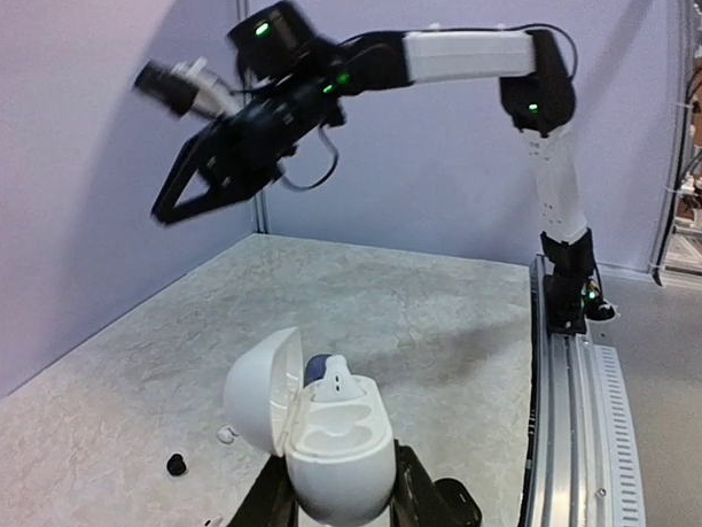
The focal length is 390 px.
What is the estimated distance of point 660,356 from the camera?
0.48m

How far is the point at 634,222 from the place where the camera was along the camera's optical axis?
2.305 ft

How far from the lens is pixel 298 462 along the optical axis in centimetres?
7.1

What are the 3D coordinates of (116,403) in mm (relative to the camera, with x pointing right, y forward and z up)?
(-321, 447, -193)

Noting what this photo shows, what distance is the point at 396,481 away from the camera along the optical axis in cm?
8.3

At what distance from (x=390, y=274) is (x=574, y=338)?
0.38 metres

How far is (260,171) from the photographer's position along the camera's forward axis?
0.31 m

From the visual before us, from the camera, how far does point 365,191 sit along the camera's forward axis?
94.0cm

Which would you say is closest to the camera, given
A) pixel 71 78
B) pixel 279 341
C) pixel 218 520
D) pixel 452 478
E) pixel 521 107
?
pixel 279 341

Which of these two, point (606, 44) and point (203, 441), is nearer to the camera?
point (203, 441)

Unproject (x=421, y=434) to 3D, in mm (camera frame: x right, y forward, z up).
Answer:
(81, 412, -194)

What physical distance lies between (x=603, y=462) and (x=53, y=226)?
84.8cm

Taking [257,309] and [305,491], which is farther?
[257,309]

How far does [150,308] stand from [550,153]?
724 mm

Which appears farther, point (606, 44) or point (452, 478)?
point (606, 44)

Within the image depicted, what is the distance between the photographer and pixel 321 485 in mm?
69

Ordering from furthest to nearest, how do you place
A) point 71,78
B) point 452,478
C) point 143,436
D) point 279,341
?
point 71,78, point 143,436, point 452,478, point 279,341

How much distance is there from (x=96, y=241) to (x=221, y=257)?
0.32 meters

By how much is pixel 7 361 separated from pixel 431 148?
92.8 centimetres

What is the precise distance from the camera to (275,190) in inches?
41.15

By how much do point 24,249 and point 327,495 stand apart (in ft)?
2.16

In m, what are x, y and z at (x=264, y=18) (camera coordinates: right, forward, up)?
(-0.076, 0.296, 0.218)

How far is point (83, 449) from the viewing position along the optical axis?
36.8 centimetres
